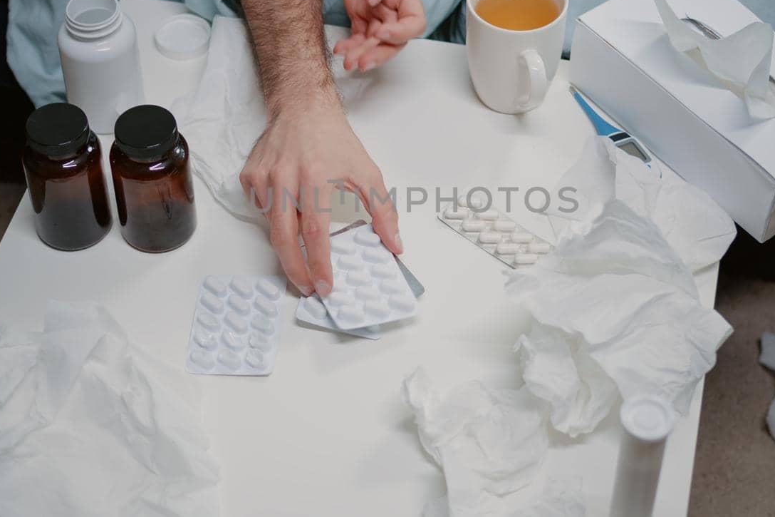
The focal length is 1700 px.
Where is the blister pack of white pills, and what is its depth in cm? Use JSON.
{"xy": [495, 233], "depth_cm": 113.4}
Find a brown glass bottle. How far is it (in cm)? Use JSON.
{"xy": [65, 178], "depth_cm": 107.5}
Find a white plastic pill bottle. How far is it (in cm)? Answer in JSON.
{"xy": [100, 59], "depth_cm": 113.8}
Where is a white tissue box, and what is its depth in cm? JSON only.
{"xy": [716, 115], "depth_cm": 112.4}
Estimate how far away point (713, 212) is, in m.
1.132
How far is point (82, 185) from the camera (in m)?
1.087
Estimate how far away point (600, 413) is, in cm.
102.4
